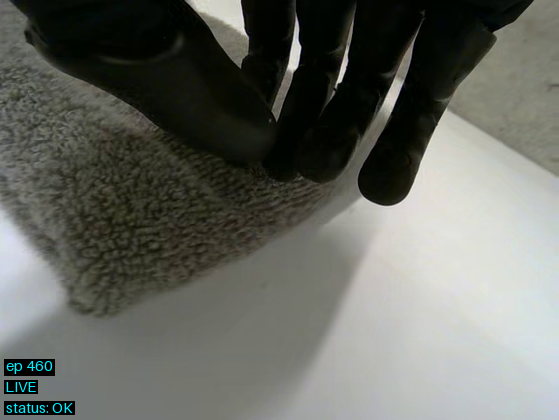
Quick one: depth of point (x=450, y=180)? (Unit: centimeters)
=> 31.8 centimeters.
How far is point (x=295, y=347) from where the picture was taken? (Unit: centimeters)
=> 12.3 centimeters.
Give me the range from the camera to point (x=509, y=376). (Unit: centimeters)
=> 15.7 centimeters.
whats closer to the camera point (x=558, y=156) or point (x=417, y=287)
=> Point (x=417, y=287).
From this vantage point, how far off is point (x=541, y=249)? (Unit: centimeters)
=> 28.4 centimeters.
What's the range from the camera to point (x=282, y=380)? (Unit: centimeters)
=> 11.4 centimeters.
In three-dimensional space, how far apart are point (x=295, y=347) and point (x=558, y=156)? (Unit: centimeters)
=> 65.5 centimeters.
